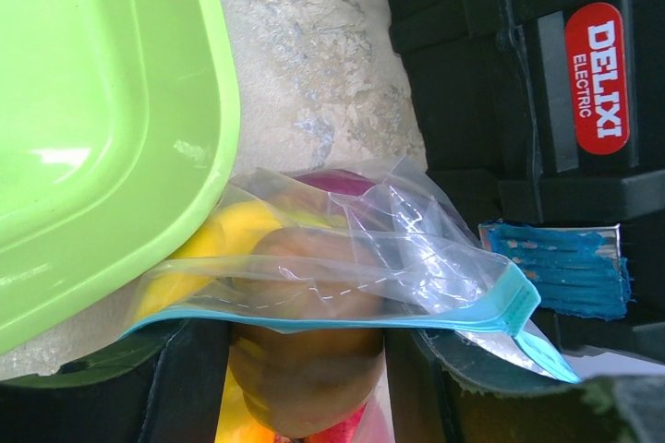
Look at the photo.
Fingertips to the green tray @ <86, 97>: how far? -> That's about 14.0 centimeters.
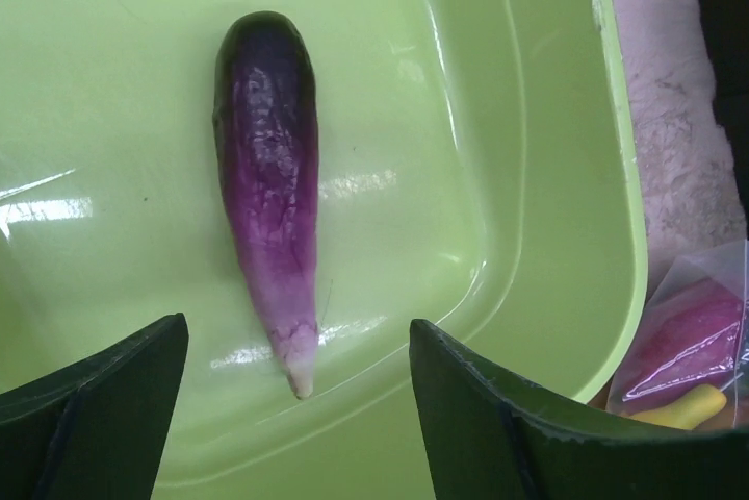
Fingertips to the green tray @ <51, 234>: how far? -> That's about 12.1 centimeters.
